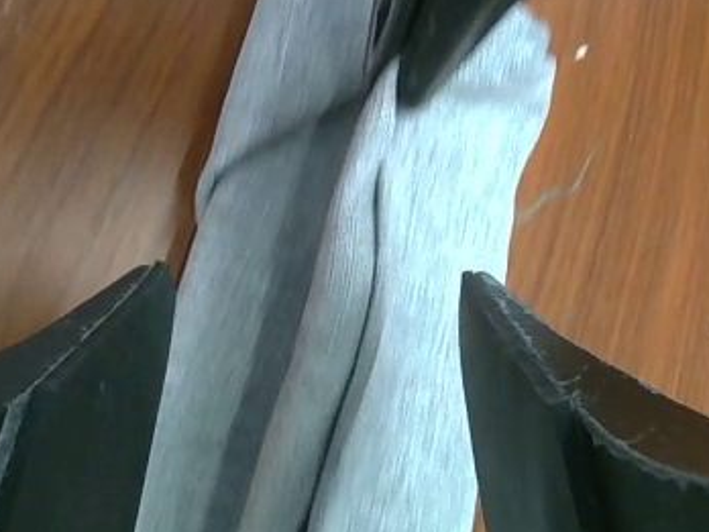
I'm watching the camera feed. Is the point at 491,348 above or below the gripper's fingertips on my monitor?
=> below
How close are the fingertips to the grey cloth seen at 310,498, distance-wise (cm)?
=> 5.7 centimeters
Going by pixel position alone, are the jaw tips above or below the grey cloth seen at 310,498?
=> above
